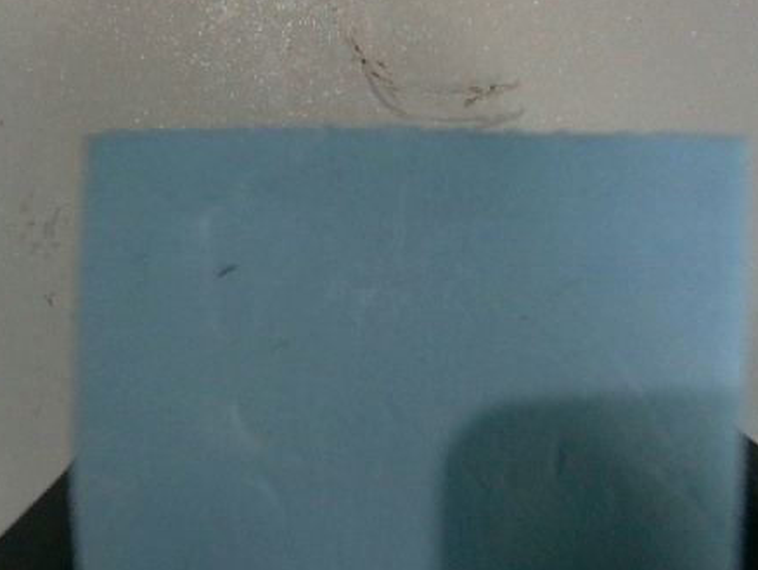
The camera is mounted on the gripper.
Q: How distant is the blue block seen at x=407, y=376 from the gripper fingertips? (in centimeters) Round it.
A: Approximately 4 cm
